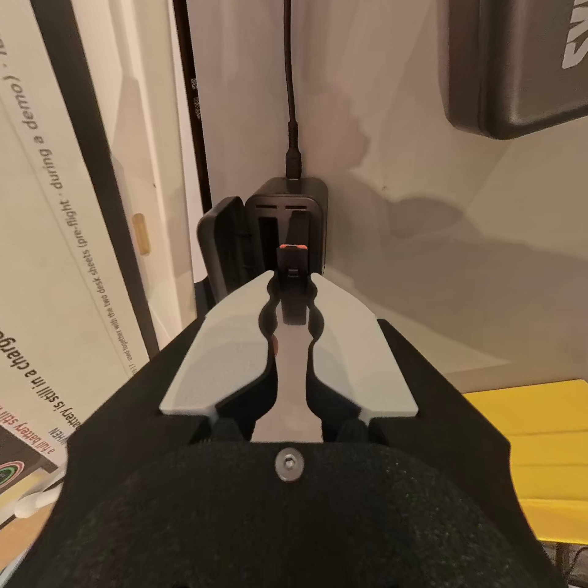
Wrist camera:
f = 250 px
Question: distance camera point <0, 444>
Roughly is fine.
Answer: 10 centimetres.

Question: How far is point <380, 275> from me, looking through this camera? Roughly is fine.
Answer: 21 centimetres.

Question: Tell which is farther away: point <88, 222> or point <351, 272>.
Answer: Point <351, 272>.

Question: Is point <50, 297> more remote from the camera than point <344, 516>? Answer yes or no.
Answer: Yes.

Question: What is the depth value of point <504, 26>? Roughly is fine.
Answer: 8 centimetres.

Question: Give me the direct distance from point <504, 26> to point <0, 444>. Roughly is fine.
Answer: 25 centimetres.

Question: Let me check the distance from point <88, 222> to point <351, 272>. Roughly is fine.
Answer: 18 centimetres.

